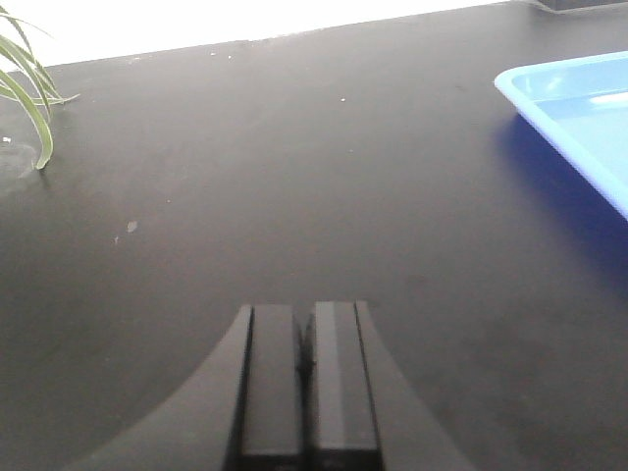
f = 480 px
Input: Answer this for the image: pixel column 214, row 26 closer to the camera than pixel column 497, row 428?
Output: no
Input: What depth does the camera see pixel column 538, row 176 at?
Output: 36.7 cm
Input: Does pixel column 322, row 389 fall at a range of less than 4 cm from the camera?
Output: no
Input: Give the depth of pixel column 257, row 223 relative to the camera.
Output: 37.0 cm
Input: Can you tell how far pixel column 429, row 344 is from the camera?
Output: 25.8 cm
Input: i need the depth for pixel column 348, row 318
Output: 10.3 cm
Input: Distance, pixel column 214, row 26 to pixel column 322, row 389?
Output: 77.1 cm
